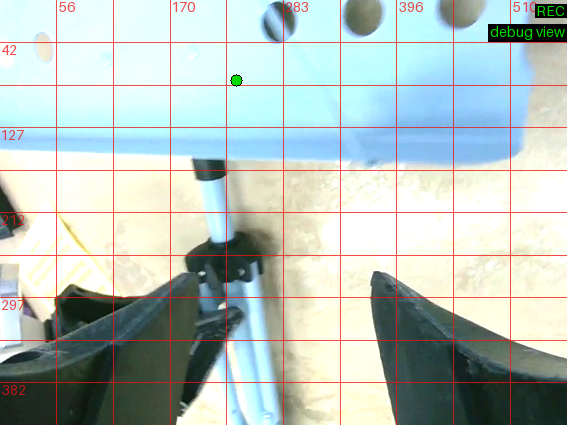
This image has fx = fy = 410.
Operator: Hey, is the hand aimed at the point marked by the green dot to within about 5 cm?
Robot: yes
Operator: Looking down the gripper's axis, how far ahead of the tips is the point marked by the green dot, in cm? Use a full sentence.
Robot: Along where the gripper points, the separation between its tips and the point marked by the green dot is 15 cm.
